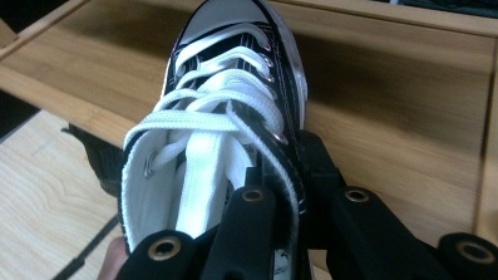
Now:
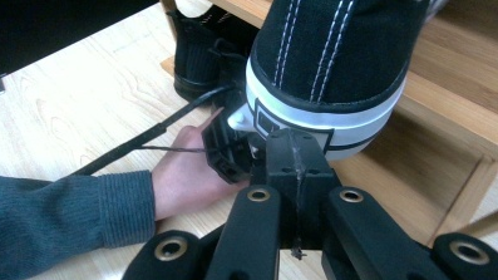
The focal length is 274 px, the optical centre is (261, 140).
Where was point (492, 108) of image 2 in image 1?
hidden
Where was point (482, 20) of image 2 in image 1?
[354, 95]
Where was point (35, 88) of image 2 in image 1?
out of view
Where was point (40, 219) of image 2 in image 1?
out of view
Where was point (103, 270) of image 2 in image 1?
out of view
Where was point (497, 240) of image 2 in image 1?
hidden
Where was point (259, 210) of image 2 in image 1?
on the gripper
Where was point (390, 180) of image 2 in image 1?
hidden
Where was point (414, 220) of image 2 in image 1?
hidden
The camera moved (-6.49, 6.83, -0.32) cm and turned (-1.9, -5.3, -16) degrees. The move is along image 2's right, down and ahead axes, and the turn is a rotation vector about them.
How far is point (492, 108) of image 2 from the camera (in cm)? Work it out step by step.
In image 1: hidden, so can't triangulate
Estimated depth ≈ 14.8 cm
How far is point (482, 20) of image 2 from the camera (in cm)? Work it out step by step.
In image 1: (354, 95)
Lens distortion: small
Without the rotation = (354, 95) rotated by (1.9, 5.3, 16) degrees = (394, 116)
Disparity in y = 116 - 20 = 96 px
Pixels from centre = 116 - 140 = -24 px
Depth = (focal length * move down - pixels from centre * move ahead) / disparity = (274 * 6.83 - (-24) * (-0.32)) / 96 = (1871.42 - 7.68) / 96 = 1863.74 / 96 = 19.4 cm
